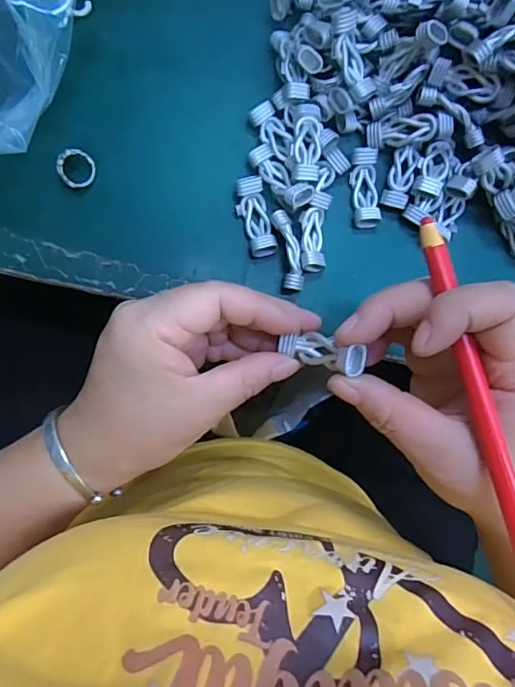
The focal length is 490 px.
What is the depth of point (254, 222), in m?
0.28
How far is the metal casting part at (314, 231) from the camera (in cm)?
28.4
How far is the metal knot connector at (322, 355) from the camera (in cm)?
22.5
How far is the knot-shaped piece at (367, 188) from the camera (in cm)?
28.6
